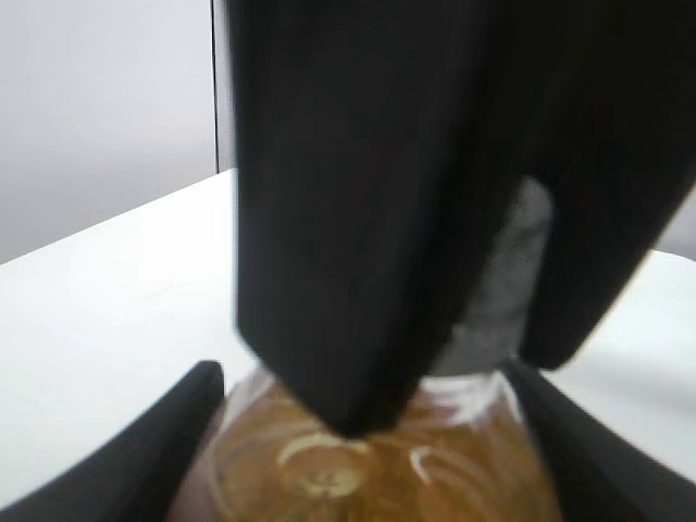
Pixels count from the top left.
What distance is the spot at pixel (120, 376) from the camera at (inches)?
Looks like 13.1 in.
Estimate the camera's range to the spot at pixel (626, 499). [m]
0.070 m or so.
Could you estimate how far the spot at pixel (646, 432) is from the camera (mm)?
It's roughly 322 mm from the lens.
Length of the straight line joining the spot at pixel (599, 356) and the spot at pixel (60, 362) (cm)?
Just about 36.6 cm.
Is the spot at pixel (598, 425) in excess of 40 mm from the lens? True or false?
true
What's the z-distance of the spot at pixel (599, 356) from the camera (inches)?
Its depth is about 15.3 in.
